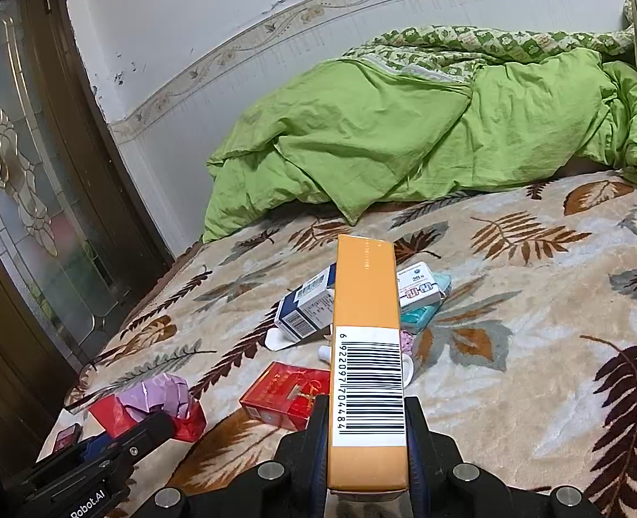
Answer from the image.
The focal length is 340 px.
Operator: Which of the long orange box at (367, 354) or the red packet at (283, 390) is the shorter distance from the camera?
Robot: the long orange box
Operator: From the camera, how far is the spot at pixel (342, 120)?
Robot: roughly 60.1 cm
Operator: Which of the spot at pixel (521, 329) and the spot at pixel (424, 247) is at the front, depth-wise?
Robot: the spot at pixel (521, 329)
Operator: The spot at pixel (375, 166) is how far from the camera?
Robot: roughly 59.0 cm
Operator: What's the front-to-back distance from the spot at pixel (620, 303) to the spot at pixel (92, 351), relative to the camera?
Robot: roughly 65.0 cm
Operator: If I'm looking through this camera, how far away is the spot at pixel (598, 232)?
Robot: roughly 31.1 cm
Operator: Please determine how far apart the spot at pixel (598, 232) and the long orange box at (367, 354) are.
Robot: roughly 38.1 cm
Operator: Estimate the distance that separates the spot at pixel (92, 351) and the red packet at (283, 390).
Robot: roughly 90.7 cm
